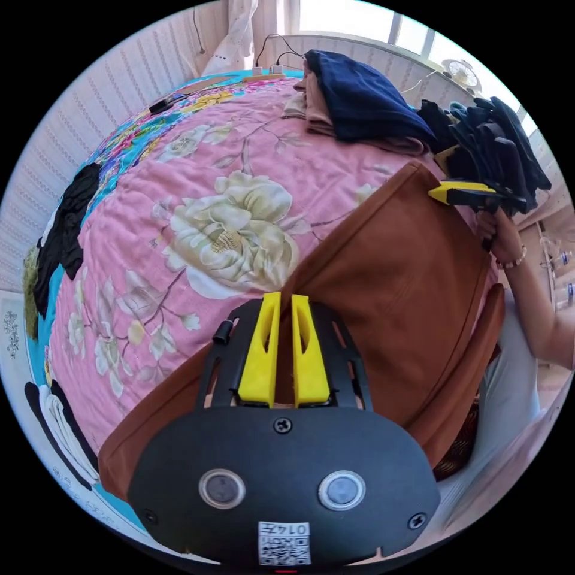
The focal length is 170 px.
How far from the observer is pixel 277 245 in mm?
188

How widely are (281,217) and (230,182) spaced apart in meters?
0.104

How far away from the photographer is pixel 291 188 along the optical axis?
0.661ft

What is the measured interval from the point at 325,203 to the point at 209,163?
0.205m

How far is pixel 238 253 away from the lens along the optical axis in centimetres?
19.1

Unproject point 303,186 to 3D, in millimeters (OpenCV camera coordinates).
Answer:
(18, -144, 202)

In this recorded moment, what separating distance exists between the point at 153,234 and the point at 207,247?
100 millimetres

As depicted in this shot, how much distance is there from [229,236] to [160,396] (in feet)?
0.745

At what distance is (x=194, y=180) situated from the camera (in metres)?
0.204

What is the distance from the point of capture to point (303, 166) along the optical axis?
21.0cm

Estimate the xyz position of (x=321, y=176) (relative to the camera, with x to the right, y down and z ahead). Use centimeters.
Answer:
(4.4, -16.6, 20.5)

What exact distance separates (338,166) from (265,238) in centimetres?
16.6

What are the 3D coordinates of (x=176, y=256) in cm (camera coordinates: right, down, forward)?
(-14.9, -4.9, 18.8)

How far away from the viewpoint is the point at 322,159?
0.215 meters

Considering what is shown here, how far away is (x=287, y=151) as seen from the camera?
0.216m

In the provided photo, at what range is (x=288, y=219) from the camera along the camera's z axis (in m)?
0.192

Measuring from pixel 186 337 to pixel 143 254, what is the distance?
5.56 inches

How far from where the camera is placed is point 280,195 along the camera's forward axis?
199 mm
